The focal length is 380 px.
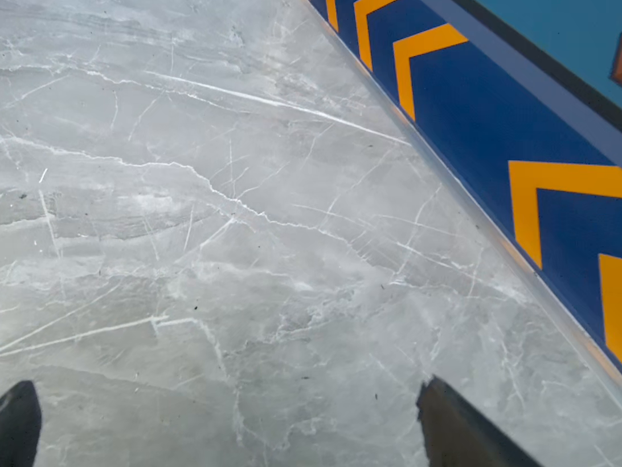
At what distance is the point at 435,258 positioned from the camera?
27.2 centimetres

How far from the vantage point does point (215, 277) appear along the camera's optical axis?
0.738ft

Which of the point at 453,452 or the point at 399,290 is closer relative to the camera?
the point at 453,452

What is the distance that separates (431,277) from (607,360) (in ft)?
0.497

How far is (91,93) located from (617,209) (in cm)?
38.2

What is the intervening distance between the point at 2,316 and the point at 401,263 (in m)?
0.234

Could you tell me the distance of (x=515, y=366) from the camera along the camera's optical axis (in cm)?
24.6

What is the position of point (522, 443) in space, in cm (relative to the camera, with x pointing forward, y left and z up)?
(22.5, -9.8, -9.3)

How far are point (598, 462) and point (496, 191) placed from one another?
0.628ft

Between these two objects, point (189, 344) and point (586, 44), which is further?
point (586, 44)

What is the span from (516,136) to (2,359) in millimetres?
374

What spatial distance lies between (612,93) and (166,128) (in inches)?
11.60

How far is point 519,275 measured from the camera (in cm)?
28.1

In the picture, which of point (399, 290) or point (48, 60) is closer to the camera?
point (399, 290)

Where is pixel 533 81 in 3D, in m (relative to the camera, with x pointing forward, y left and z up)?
(0.310, -0.158, 0.106)

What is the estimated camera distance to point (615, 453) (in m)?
0.235

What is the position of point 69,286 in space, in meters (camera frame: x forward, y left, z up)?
(0.197, 0.136, -0.029)

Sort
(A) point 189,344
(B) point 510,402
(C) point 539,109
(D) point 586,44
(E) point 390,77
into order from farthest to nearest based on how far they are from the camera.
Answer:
(E) point 390,77
(C) point 539,109
(D) point 586,44
(B) point 510,402
(A) point 189,344

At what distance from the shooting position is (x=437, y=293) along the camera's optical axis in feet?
0.845

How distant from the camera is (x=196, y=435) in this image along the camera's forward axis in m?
0.182

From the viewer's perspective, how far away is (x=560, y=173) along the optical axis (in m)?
0.315

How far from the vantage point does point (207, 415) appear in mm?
188

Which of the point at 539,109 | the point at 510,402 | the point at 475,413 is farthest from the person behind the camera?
the point at 539,109
